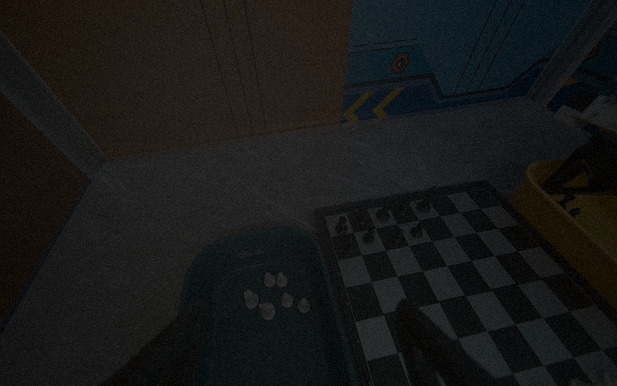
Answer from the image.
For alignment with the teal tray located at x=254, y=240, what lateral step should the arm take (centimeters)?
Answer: Left: 5.9 cm.
